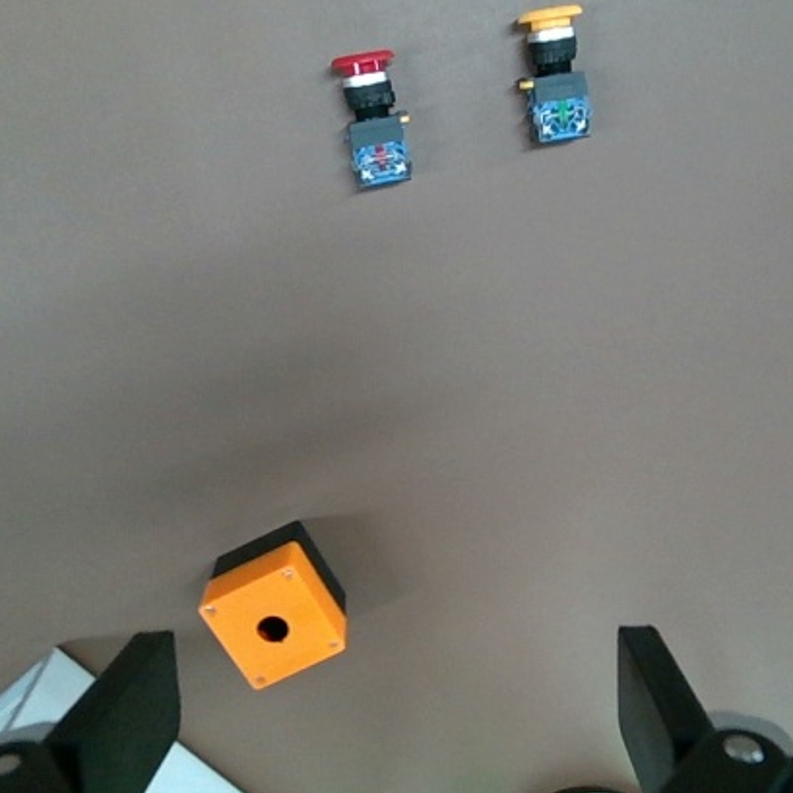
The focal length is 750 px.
Q1. To get to the orange box at x=272, y=603, does the red-capped button at x=375, y=61 need to travel up or down in the frame?
A1. Down

Q2. Is the orange box at x=272, y=603 too wide for a 0.2m grip?
A2. No

Q3. Which direction must the orange box at x=272, y=603 be moved, horizontally, to be centred in the photograph?
A3. Right

